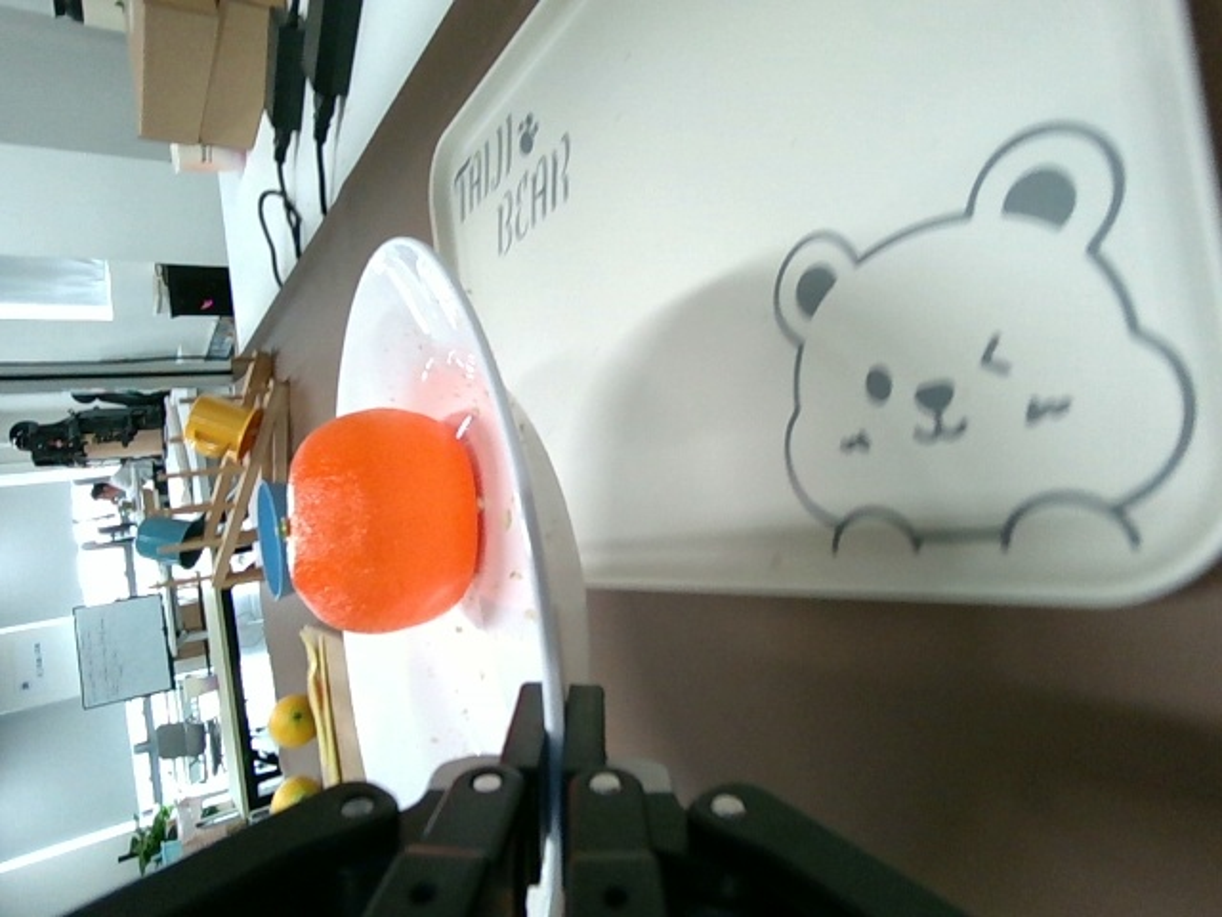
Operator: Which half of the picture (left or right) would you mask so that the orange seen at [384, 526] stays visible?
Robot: right
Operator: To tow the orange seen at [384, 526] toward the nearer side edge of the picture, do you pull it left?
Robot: yes
